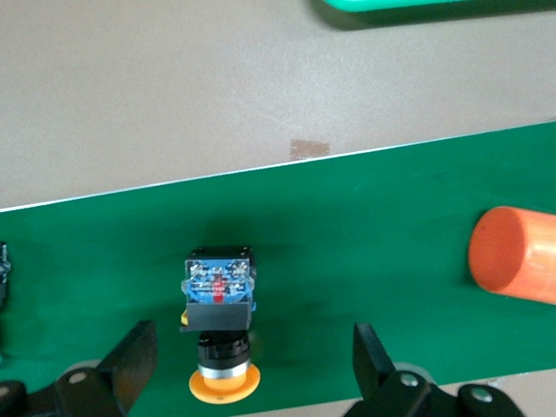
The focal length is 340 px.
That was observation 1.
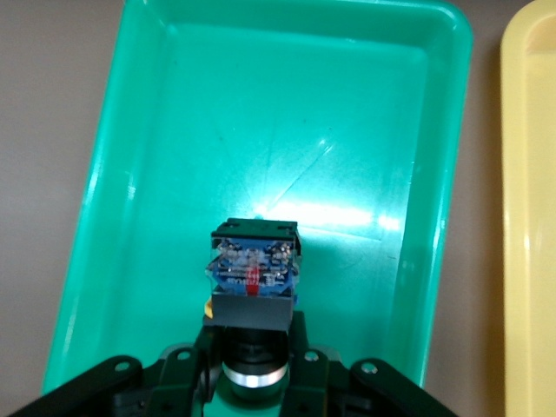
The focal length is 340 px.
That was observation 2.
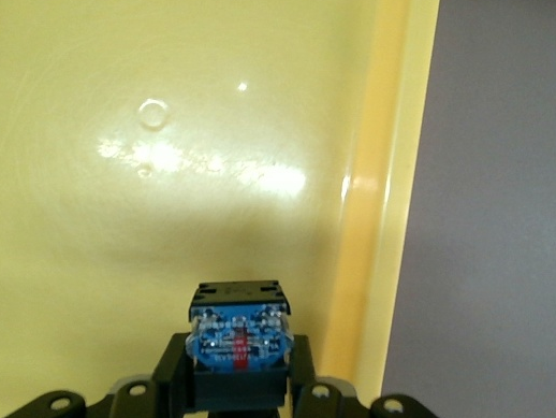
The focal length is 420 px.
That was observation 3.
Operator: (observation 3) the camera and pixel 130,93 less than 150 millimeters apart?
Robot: No.
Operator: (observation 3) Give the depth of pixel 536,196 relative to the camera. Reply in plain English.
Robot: Roughly 242 millimeters from the viewpoint.
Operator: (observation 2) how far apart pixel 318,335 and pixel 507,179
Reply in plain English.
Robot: Looks like 162 millimeters.
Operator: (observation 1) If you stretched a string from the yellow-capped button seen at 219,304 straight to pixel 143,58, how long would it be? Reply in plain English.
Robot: Straight line: 197 millimeters.
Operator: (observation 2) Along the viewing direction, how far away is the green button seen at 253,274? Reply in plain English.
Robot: Its depth is about 130 millimeters.
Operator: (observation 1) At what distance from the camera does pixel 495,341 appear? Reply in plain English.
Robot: That's 199 millimeters.
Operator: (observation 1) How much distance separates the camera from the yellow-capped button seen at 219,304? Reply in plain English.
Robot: Roughly 147 millimeters.
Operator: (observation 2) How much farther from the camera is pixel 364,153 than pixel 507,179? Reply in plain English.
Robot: Something like 38 millimeters.
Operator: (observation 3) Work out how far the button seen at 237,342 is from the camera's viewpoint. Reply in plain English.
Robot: The camera is 141 millimeters from the button seen at 237,342.
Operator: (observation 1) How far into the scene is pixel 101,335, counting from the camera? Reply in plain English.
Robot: That's 197 millimeters.
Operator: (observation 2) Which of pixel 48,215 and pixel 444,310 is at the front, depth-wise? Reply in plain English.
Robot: Closer: pixel 444,310
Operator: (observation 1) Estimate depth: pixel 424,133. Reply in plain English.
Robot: Maybe 254 millimeters.
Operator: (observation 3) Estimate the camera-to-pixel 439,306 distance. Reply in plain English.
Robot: Roughly 236 millimeters.
